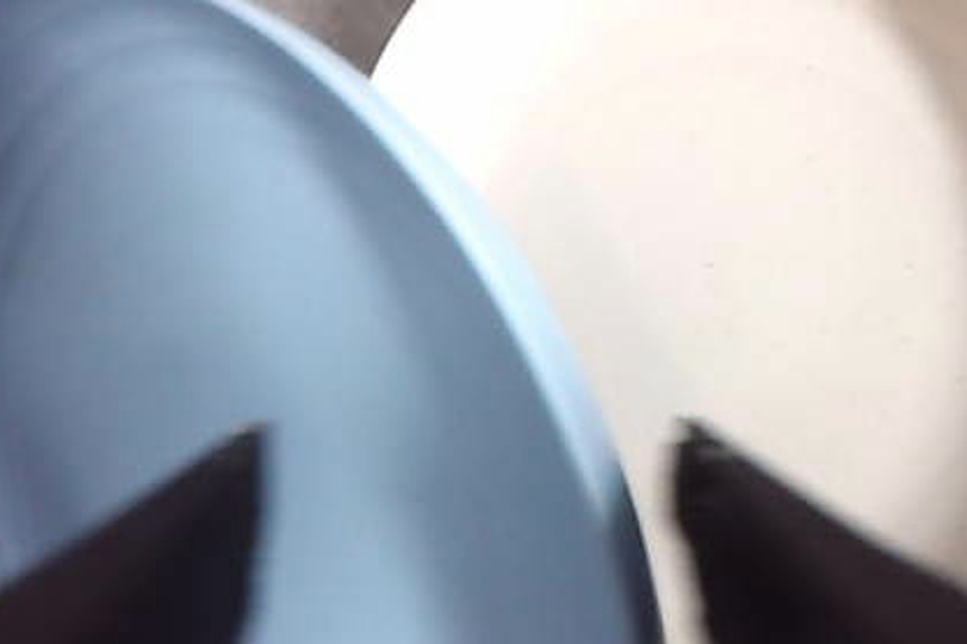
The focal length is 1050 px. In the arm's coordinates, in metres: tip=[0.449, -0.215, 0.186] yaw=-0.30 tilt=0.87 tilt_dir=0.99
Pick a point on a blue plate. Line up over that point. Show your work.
Blue plate: at (152, 229)
Where the gripper would land: (429, 492)
Offset right in the image ≈ -0.043 m
Offset up in the image ≈ 0.050 m
Image right, in the arm's axes = (cos(yaw), sin(yaw)) = (cos(-0.30), sin(-0.30)) = (0.955, -0.296)
Image up, in the arm's axes = (-sin(yaw), cos(yaw)) = (0.296, 0.955)
Move = offset right * image right + offset up * image up = -0.043 * (0.955, -0.296) + 0.050 * (0.296, 0.955) = (-0.026, 0.060) m
Target = tip + move = (0.449, -0.215) + (-0.026, 0.060) = (0.423, -0.155) m
Length of the move = sqrt((-0.026)^2 + 0.060^2) = 0.065 m
Already lined up (within 0.02 m)? 0.065 >= 0.02, so no
